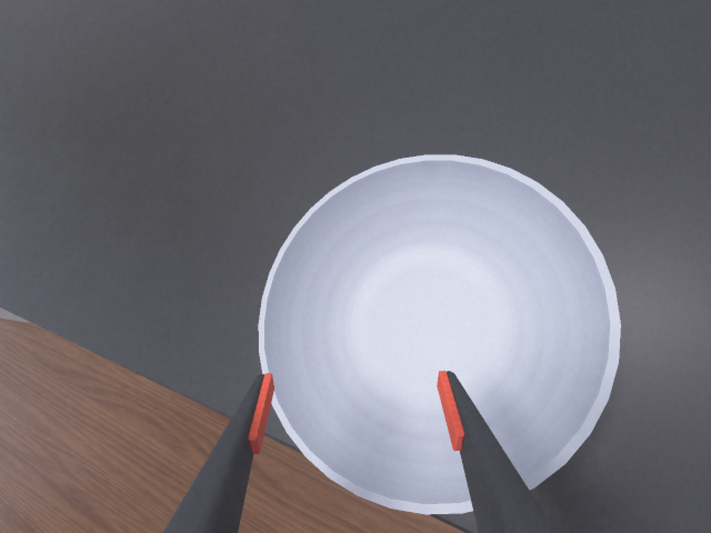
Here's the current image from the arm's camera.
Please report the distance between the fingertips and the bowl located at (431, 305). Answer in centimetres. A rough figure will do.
8

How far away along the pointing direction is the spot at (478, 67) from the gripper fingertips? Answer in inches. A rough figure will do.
7

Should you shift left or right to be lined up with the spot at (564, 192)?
right

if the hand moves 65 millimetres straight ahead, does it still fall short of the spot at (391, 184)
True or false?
true

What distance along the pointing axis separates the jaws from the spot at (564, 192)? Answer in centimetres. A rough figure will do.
9

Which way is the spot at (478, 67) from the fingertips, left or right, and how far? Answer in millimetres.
right: 73

